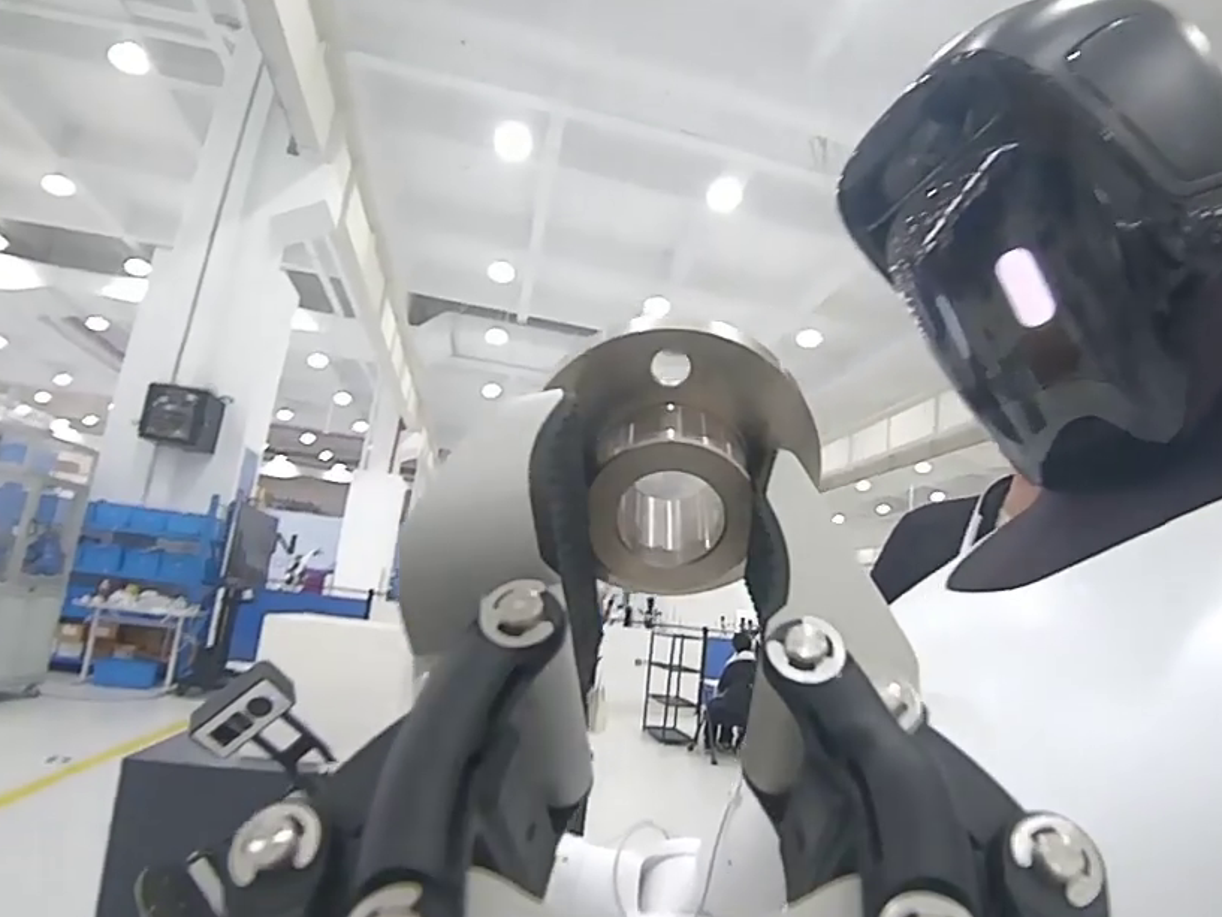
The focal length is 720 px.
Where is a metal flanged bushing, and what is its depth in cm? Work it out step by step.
Pixel: (682, 410)
Edge pixels: (660, 320), (729, 581)
Apparent size = √((729 − 660)² + (581 − 320)²) = 270 px
True size ≈ 5.0 cm
Depth = focal length × true size / apparent size = 720 × 5.0 / 270 = 13.3 cm
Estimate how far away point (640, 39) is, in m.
4.580
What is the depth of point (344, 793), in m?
0.078
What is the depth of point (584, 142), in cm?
542.8
